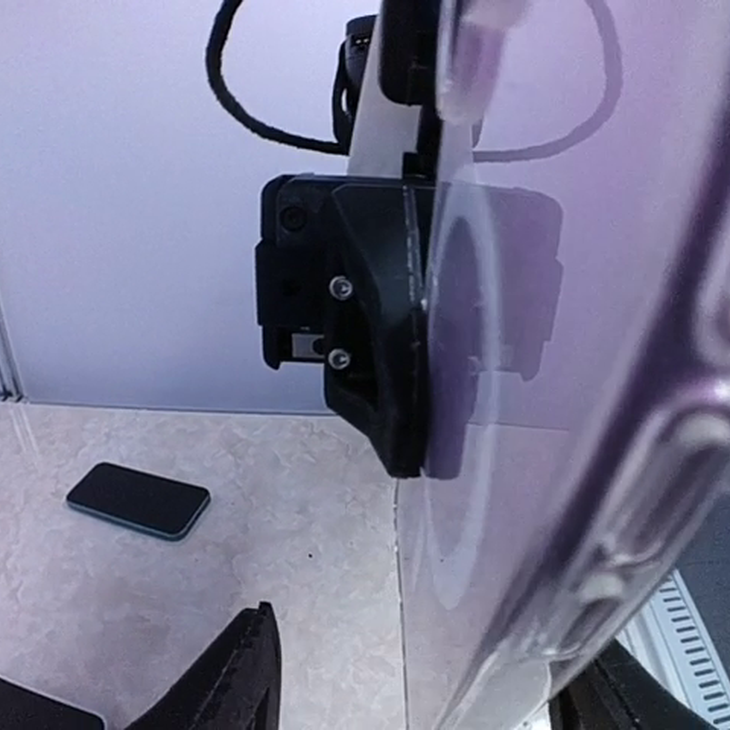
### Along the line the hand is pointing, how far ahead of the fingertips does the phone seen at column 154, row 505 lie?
29.7 centimetres

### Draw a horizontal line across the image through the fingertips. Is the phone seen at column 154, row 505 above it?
yes

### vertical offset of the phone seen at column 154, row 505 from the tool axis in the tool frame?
down 23.6 centimetres

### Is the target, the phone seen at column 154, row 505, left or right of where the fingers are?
left

